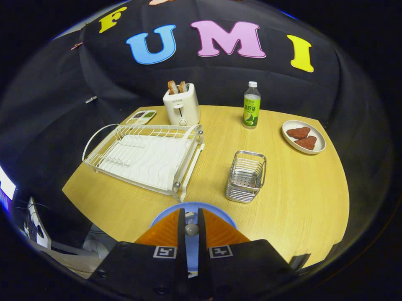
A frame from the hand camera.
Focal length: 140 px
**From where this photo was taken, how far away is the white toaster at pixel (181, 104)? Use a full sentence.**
The white toaster at pixel (181, 104) appears at a camera distance of 47 cm.

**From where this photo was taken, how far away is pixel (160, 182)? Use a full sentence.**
Pixel (160, 182) appears at a camera distance of 35 cm.

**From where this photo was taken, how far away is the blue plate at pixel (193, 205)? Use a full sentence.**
The blue plate at pixel (193, 205) appears at a camera distance of 27 cm.

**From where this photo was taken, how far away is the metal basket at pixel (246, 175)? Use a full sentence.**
The metal basket at pixel (246, 175) appears at a camera distance of 33 cm.

